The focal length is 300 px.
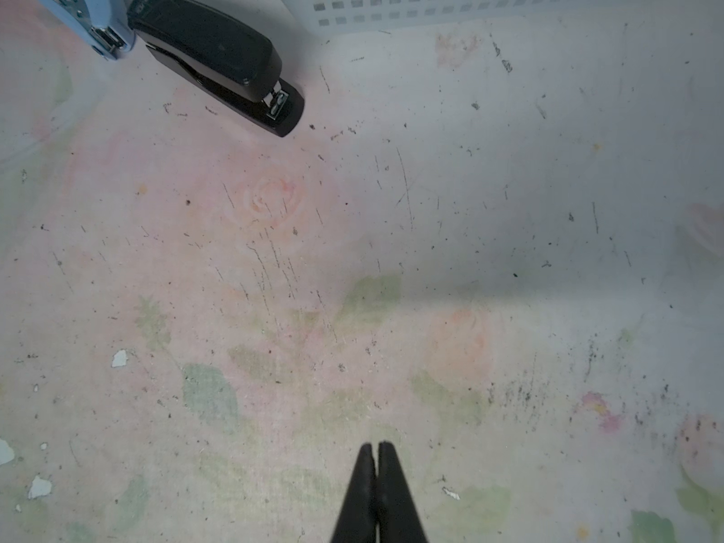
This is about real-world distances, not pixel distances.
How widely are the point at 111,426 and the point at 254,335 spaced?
0.110 meters

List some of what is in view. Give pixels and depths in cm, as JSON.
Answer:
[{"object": "black stapler", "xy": [218, 51], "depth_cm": 17.1}, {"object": "small light-blue stapler", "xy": [96, 23], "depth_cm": 20.2}]

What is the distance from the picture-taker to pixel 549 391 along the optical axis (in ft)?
0.602

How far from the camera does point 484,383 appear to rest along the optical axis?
0.187 meters

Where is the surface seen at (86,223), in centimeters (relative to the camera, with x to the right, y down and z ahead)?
(-18.6, -3.0, 21.4)

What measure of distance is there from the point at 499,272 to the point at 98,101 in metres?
0.291

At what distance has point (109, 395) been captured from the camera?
20.4 centimetres

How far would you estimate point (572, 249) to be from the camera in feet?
0.619

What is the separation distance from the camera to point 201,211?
208 millimetres

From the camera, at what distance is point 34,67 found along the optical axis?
0.225m

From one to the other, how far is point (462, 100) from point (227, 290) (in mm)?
192

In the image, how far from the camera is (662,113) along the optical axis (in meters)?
0.190

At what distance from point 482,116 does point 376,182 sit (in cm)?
7.9

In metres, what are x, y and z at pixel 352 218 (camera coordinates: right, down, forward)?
(-0.005, -0.032, 0.200)

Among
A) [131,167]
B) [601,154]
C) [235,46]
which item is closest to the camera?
[235,46]

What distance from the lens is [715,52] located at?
191 millimetres

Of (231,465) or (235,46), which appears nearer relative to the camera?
(235,46)
